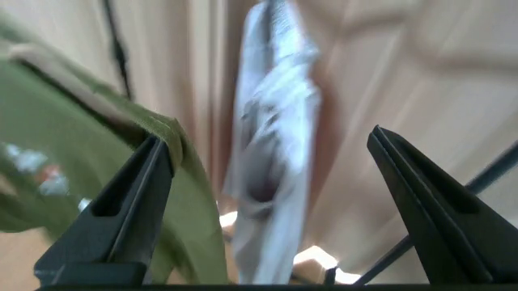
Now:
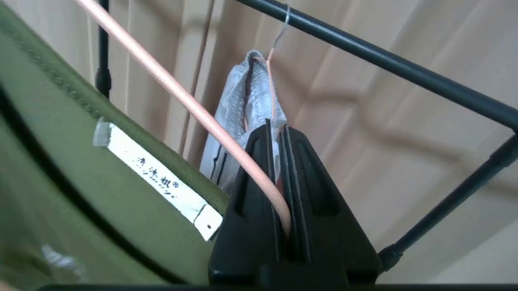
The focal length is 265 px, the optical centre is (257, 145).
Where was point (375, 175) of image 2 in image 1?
[431, 109]
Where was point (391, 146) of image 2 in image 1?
[451, 71]
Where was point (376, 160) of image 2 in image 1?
[432, 91]
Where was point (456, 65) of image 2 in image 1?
out of view
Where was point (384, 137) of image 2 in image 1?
[442, 60]
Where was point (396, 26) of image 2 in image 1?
out of view
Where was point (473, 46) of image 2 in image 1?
out of view
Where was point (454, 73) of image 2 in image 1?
out of view
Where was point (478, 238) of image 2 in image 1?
out of view
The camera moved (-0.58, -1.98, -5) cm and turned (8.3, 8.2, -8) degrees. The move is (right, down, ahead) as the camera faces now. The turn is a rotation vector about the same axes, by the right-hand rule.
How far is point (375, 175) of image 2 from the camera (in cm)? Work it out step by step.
In image 1: (431, 109)
Lens distortion: small
Corrected for the turn = (431, 109) rotated by (-8.3, -8.2, 8) degrees = (381, 169)
Shift in x = 381 - 375 = 6 px, too small to triangulate
Depth by eye ~ 64.6 cm
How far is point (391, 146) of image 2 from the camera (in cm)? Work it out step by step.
In image 1: (451, 71)
Lens distortion: small
Corrected for the turn = (451, 71) rotated by (-8.3, -8.2, 8) degrees = (400, 138)
Shift in x = 400 - 391 = 9 px, too small to triangulate
Depth by eye ~ 59.6 cm
